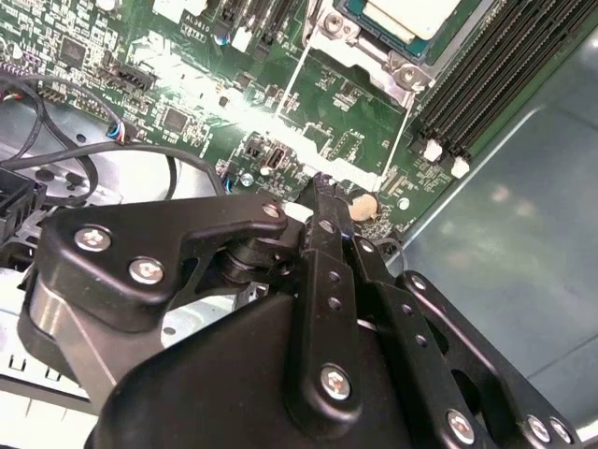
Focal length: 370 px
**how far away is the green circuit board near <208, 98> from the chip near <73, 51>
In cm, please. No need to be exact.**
~7 centimeters

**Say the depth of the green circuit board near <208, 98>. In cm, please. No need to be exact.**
~20 centimeters

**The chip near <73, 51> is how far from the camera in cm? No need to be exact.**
~19 centimeters

